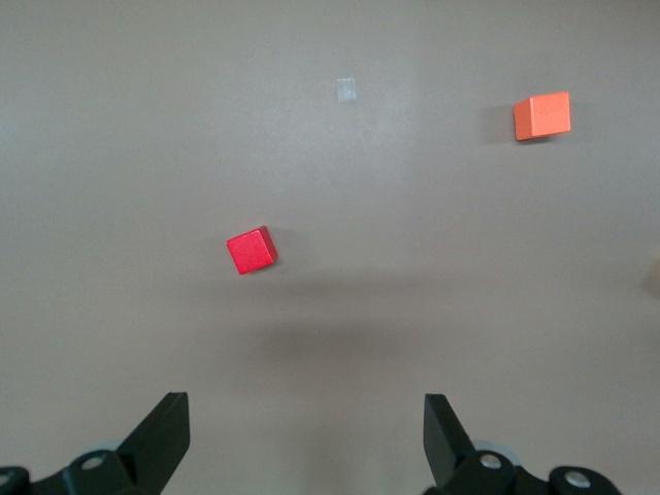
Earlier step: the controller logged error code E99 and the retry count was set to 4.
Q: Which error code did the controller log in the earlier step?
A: The controller logged error code E99.
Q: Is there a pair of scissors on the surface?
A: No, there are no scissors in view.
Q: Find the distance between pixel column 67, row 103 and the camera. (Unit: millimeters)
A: 536 mm
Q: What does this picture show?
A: Two brightly coloured blocks lie apart on a plain grey surface, with a small pale patch beyond them and two black gripper parts at the bottom edge.
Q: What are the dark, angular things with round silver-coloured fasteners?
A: They are parts of the robot's gripper.
